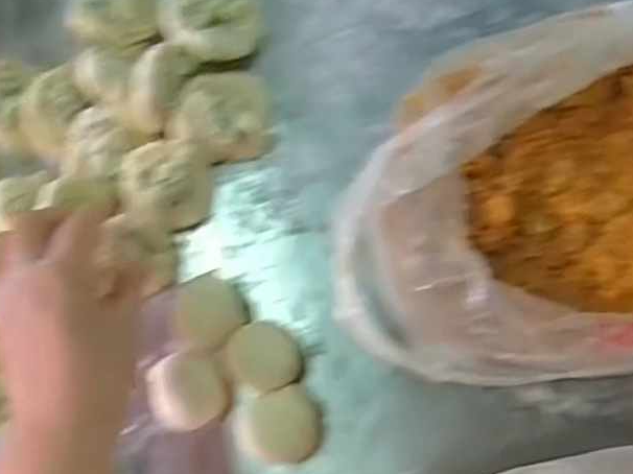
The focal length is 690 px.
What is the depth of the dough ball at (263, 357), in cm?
43.0
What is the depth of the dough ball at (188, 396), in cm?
43.2
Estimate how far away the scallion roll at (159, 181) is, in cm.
43.9
